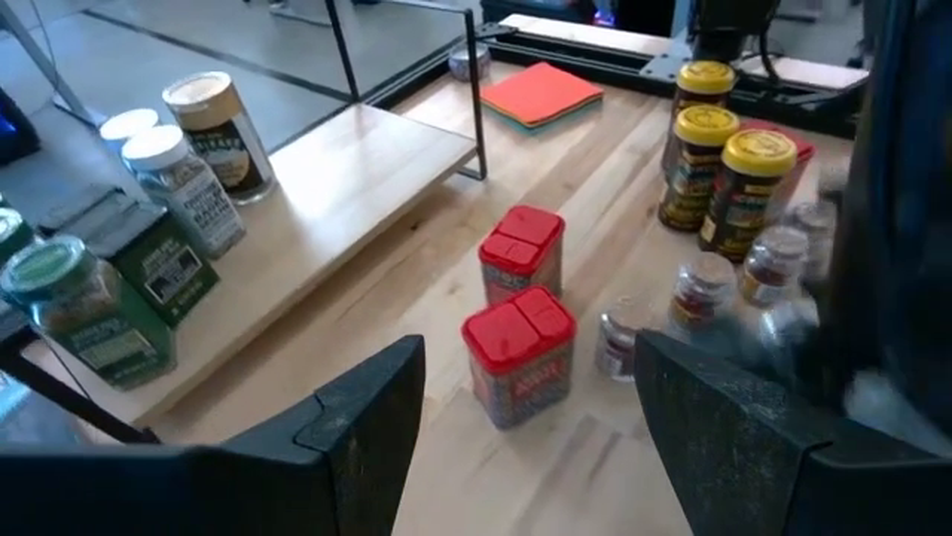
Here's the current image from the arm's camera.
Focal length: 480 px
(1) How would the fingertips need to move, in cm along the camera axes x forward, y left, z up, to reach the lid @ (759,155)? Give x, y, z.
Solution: 24.3, -19.7, 10.5
